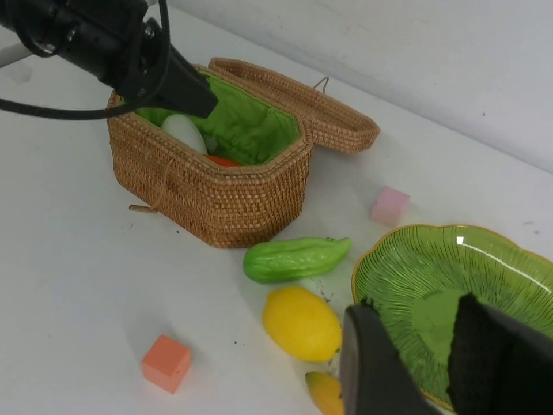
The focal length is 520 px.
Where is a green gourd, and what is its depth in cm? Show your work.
Position in the image: (280, 261)
Opposite edges: (243, 265), (347, 254)
Size in the image = √((347 − 243)² + (265 − 254)²) = 105 px
True size ≈ 12.3 cm
Distance from the camera = focal length × true size ÷ size in the image = 520 × 12.3 ÷ 105 = 60.9 cm
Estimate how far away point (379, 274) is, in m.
0.610
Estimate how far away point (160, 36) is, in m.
0.397
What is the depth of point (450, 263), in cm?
62.7
